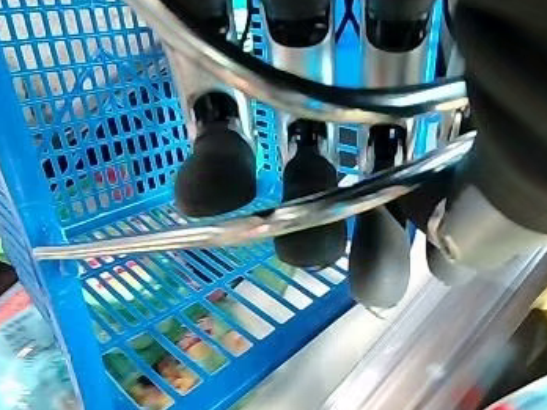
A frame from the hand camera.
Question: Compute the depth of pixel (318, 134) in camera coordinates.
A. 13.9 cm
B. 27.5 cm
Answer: A

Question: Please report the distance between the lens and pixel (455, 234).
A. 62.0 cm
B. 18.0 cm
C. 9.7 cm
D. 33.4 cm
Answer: C

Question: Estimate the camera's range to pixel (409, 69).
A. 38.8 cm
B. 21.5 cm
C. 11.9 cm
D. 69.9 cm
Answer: C

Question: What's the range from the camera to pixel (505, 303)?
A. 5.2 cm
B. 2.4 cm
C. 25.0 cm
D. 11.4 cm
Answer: C

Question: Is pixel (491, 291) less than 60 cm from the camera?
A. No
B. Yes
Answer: B

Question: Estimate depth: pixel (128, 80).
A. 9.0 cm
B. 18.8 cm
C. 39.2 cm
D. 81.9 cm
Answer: C

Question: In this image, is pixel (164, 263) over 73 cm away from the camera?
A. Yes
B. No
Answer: B

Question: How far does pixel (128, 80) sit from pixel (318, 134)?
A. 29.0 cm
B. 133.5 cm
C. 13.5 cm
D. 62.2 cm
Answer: A

